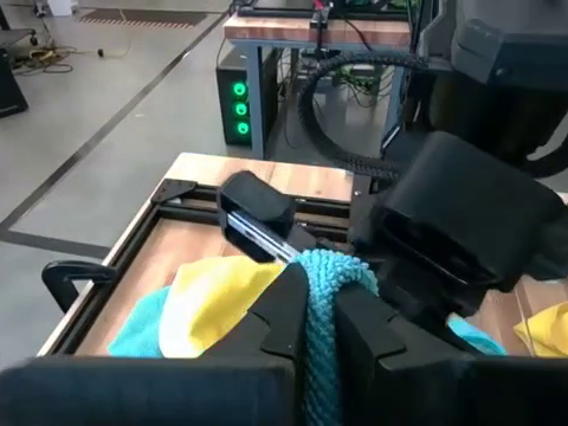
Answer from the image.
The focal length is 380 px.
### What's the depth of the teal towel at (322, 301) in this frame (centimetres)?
Around 8.8 cm

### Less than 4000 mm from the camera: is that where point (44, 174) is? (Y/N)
Y

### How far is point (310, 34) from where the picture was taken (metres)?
Around 1.380 m

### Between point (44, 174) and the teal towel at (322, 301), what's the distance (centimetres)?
Around 257.3 cm

